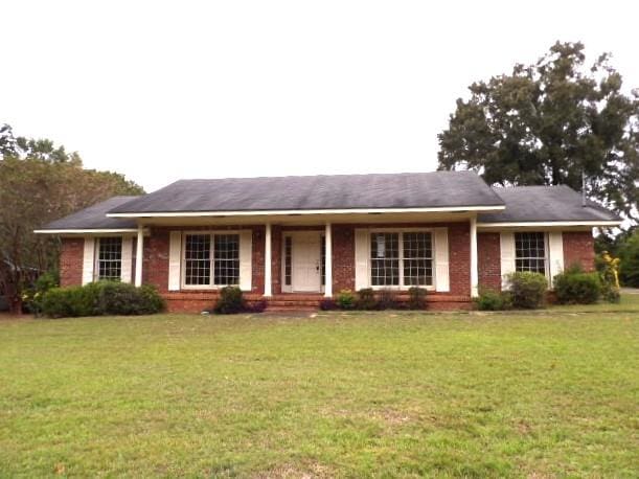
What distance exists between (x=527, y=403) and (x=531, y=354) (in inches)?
108

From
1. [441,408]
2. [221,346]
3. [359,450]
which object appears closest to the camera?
[359,450]

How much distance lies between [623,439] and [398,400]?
2.03m

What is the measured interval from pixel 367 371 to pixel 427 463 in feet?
9.96

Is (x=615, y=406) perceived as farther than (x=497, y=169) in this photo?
No

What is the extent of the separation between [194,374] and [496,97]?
33.3 metres

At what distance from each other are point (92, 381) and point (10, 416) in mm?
1418

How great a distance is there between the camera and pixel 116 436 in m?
4.43

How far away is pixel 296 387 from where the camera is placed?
19.5ft

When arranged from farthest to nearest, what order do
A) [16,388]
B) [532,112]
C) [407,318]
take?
[532,112], [407,318], [16,388]

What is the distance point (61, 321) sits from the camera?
14094mm

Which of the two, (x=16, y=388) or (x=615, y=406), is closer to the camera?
(x=615, y=406)

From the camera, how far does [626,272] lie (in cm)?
2727

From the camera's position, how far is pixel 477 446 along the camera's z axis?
13.4 ft

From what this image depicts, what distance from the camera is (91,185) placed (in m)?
23.5

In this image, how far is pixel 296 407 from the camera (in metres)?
5.15

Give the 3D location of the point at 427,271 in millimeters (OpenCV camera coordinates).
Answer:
(3364, 996, 16094)

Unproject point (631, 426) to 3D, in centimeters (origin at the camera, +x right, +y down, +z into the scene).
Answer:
(272, 163, 450)

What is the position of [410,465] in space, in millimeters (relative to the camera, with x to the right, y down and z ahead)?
(656, 1633, 3717)

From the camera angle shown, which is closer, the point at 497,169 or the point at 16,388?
the point at 16,388

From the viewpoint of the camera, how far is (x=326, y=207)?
1500 cm

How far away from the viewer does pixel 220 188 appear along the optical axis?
18750 mm

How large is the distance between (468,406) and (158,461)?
2969 mm
